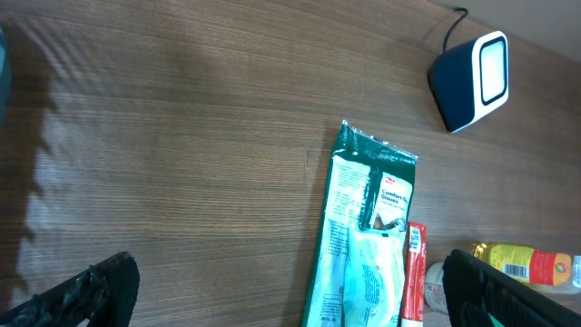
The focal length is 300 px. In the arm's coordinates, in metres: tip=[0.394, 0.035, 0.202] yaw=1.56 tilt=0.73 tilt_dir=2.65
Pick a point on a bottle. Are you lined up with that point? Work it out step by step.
Bottle: pixel (546, 269)
Where the gripper would land if lowered straight down: (205, 233)
Error right in the picture ≈ 0.401 m
Error up in the picture ≈ -0.045 m
Picture right, in the arm's axes = (cos(yaw), sin(yaw)) = (cos(1.56), sin(1.56)) = (0.011, 1.000)
Picture up, in the arm's axes = (-sin(yaw), cos(yaw)) = (-1.000, 0.011)
Move = error right × picture right + error up × picture up = 0.401 × (0.011, 1.000) + (-0.045) × (-1.000, 0.011) = (0.049, 0.401) m
New position = tip + move = (0.394, 0.035) + (0.049, 0.401) = (0.443, 0.436) m
Distance to move = √(0.049² + 0.401²) = 0.404 m
Lined up (within 0.02 m)? 0.404 ≥ 0.02, so no
